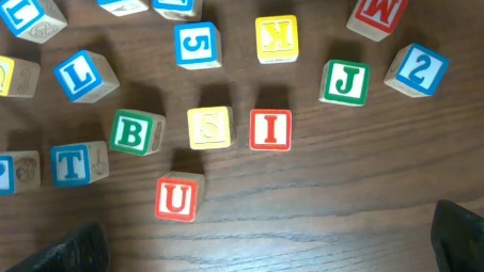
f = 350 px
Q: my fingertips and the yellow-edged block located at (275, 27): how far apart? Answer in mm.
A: ~187 mm
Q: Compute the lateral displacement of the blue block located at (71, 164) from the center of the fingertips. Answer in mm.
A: Left: 143 mm
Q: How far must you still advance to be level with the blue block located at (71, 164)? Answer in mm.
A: ~150 mm
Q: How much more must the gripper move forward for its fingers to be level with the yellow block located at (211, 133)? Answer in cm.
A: ~15.6 cm
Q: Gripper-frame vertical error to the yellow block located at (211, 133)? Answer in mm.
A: Down: 49 mm
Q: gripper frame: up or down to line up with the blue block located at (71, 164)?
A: Down
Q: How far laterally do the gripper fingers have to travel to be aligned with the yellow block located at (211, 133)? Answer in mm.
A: Left: 36 mm
